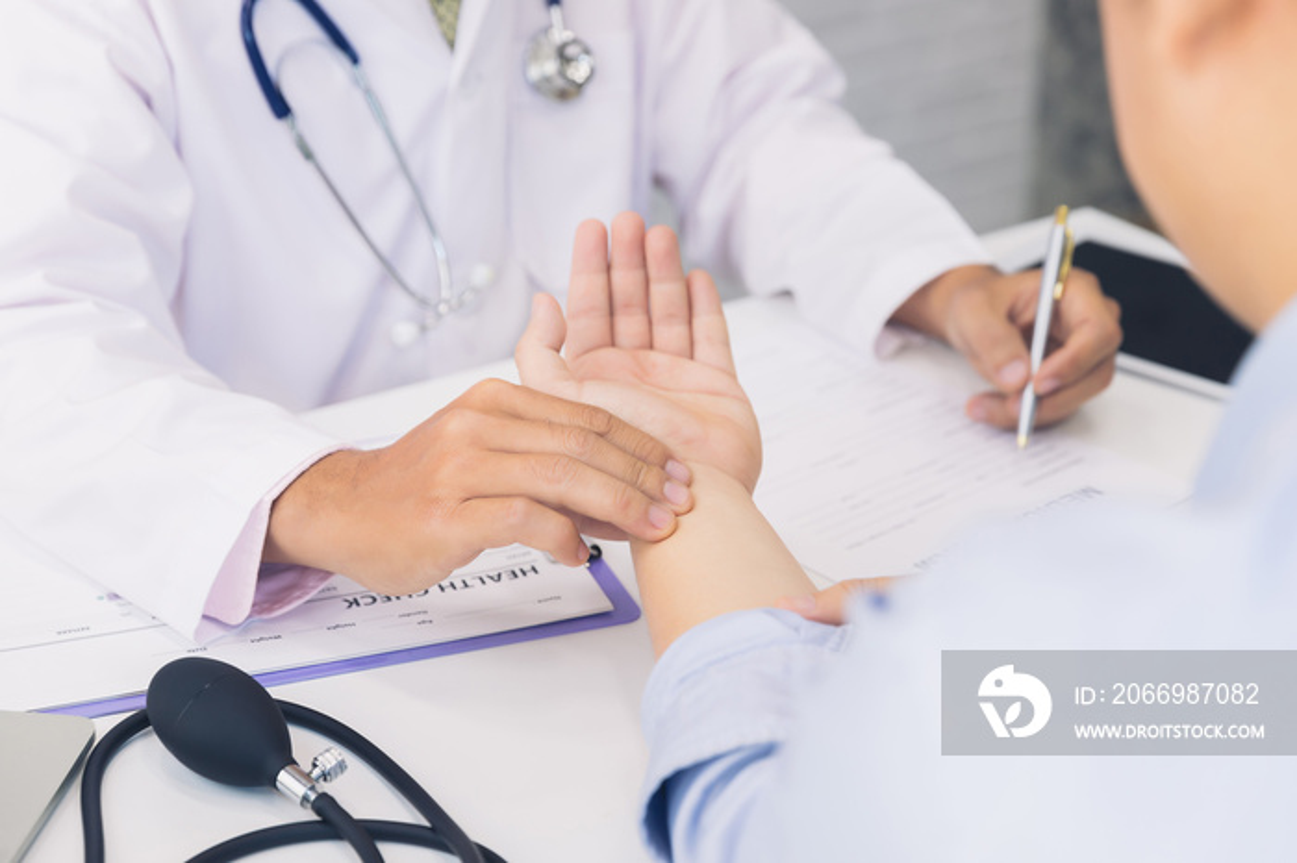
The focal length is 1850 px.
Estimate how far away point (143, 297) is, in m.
0.895
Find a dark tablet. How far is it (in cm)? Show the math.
Pixel: (1166, 313)
Edge pixels: (1079, 243), (1236, 367)
Size in the image = sqrt((1236 - 1079)^2 + (367 - 243)^2) = 200 px
Physical size: about 11.1 cm
Depth = focal length * physical size / size in the image = 1850 * 11.1 / 200 = 102.7 cm
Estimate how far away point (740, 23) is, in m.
1.142
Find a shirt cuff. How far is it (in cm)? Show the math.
Pixel: (256, 576)
Edge pixels: (210, 639), (328, 447)
Size in the image = sqrt((328 - 210)^2 + (639 - 447)^2) = 225 px
Physical size: about 9.4 cm
Depth = focal length * physical size / size in the image = 1850 * 9.4 / 225 = 77.3 cm
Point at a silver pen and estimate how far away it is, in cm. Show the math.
Pixel: (1045, 313)
Edge pixels: (1019, 449), (1066, 208)
Size in the image = sqrt((1066 - 1019)^2 + (449 - 208)^2) = 246 px
Physical size: about 12.1 cm
Depth = focal length * physical size / size in the image = 1850 * 12.1 / 246 = 91.0 cm
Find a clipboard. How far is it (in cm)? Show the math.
Pixel: (414, 652)
Edge pixels: (52, 713), (630, 602)
Size in the image = sqrt((630 - 52)^2 + (713 - 602)^2) = 589 px
Physical size: about 24.2 cm
Depth = focal length * physical size / size in the image = 1850 * 24.2 / 589 = 76.0 cm
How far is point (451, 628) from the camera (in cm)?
75.7
